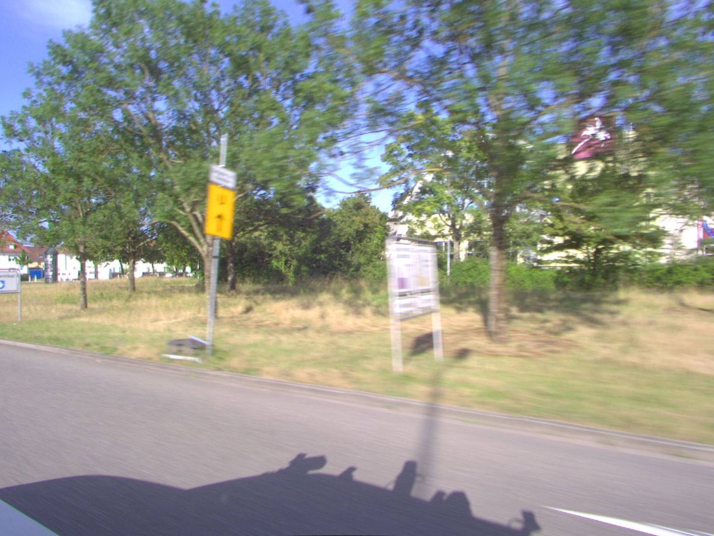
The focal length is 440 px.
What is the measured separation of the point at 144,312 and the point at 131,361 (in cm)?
850

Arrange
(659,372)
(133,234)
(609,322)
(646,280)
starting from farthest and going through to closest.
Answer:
(133,234) > (646,280) > (609,322) > (659,372)

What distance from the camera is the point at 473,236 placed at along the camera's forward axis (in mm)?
28515

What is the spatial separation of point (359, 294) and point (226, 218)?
1312cm

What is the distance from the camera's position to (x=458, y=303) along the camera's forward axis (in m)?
16.2

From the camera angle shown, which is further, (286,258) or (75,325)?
(286,258)

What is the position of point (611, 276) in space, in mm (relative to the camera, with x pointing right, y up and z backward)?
(13787, -454, -24424)

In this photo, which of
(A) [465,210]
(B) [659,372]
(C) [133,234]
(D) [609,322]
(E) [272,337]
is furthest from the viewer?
(A) [465,210]

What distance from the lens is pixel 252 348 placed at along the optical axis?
28.8 feet

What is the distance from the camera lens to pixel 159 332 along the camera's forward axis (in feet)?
35.6

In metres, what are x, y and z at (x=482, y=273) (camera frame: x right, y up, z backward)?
(7.96, -0.34, -28.24)

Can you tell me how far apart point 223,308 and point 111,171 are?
6.37 metres

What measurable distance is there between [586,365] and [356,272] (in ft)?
87.4

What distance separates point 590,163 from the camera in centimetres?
889

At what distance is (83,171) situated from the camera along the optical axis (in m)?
15.8

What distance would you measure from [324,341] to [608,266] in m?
21.1

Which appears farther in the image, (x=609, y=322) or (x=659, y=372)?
(x=609, y=322)

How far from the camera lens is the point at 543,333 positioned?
408 inches

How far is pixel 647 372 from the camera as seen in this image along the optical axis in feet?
23.0

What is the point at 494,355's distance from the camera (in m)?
8.13

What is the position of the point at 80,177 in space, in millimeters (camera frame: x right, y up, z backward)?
(-10944, 3411, -16907)

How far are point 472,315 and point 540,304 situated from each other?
3.26 m

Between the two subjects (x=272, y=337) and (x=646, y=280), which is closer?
(x=272, y=337)
